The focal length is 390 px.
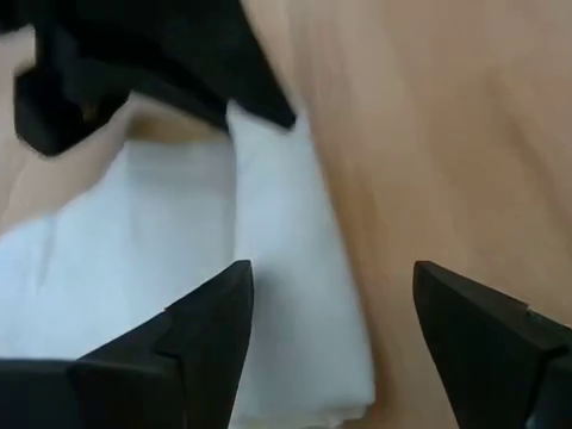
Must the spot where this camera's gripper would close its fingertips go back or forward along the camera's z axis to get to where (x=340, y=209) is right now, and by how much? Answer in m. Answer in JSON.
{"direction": "forward", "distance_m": 0.027}

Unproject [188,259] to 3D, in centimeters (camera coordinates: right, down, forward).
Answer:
(-3.8, 1.7, 15.2)

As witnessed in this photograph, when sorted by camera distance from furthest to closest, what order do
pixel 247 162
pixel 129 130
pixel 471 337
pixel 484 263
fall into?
pixel 129 130, pixel 247 162, pixel 484 263, pixel 471 337

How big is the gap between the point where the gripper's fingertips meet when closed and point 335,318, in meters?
0.011

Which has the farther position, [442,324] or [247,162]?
[247,162]

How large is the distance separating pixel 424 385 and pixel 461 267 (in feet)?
0.113

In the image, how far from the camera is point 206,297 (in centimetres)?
8.1

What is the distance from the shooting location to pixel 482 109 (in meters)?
0.134

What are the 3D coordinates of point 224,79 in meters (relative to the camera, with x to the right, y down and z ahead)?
(-0.022, -0.049, 0.141)

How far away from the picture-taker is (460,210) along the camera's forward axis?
118mm

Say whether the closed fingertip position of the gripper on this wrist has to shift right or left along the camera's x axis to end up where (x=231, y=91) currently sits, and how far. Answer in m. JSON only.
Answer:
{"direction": "left", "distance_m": 0.033}

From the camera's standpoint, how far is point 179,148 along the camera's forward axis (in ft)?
0.619

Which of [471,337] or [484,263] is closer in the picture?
[471,337]

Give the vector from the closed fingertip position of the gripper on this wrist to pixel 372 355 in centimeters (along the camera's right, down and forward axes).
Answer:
(1.1, 1.9, -0.2)

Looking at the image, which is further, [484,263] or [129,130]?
[129,130]

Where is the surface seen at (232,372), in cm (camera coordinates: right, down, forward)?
(-1.2, 3.5, 8.4)

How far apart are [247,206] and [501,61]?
0.109 m

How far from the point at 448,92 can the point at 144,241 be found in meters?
0.137

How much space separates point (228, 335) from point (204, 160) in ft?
0.368

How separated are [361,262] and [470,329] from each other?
4.8 cm

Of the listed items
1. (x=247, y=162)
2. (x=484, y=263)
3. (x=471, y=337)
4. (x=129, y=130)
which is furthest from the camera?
(x=129, y=130)

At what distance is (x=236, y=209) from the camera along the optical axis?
142mm

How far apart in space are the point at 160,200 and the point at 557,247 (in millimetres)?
150

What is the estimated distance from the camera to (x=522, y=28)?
0.146 meters

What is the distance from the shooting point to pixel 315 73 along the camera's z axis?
182 mm

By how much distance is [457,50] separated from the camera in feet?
0.502

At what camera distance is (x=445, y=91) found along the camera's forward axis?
145mm
